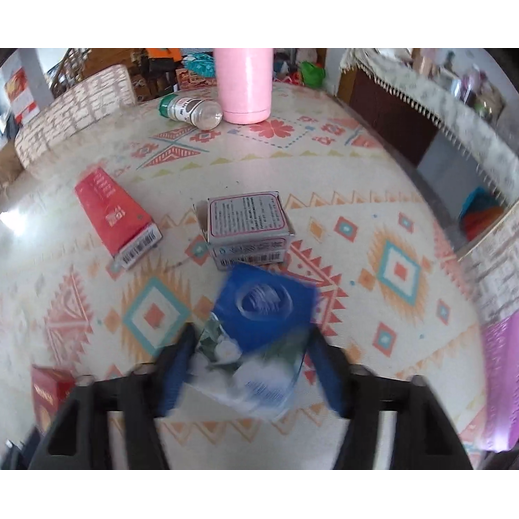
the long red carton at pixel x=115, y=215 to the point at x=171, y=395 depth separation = 70 millimetres
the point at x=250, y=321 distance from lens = 99 millimetres
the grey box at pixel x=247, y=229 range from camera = 117 millimetres
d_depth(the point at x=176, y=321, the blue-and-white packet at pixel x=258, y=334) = 31 millimetres
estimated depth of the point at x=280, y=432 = 96 millimetres
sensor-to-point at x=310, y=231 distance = 160 millimetres
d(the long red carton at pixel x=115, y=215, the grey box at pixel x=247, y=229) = 109 millimetres
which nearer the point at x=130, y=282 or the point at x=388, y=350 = The point at x=388, y=350
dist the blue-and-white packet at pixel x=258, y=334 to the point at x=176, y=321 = 62 millimetres
